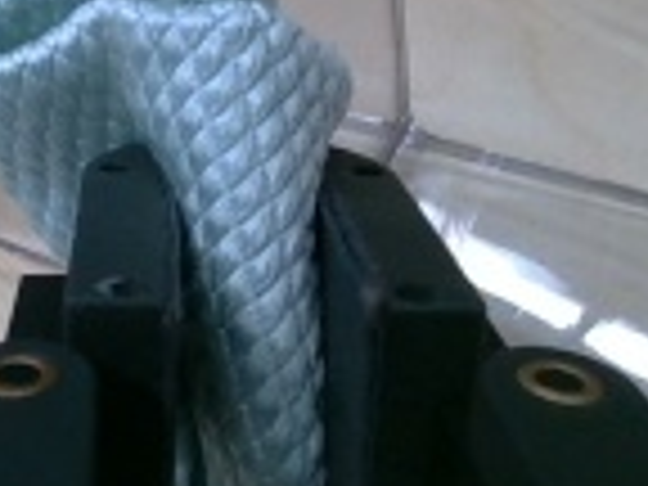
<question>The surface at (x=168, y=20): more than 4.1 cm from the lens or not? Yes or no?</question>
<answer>yes</answer>
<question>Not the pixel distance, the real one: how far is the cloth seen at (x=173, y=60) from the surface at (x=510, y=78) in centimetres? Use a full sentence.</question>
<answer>The estimated distance from the surface at (x=510, y=78) to the cloth seen at (x=173, y=60) is 10.1 cm.</answer>
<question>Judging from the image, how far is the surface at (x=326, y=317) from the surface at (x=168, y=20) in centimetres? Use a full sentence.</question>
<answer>Measured point to point, the surface at (x=326, y=317) and the surface at (x=168, y=20) are 3.2 cm apart.</answer>
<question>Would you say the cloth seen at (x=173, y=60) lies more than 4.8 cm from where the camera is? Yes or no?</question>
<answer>yes</answer>
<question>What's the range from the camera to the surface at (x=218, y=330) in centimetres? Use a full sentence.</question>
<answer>The distance between the lens and the surface at (x=218, y=330) is 8.9 cm.</answer>
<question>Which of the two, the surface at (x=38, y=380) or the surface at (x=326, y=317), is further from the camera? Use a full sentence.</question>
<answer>Seen from the camera, of the surface at (x=38, y=380) and the surface at (x=326, y=317) the further one is the surface at (x=326, y=317).</answer>
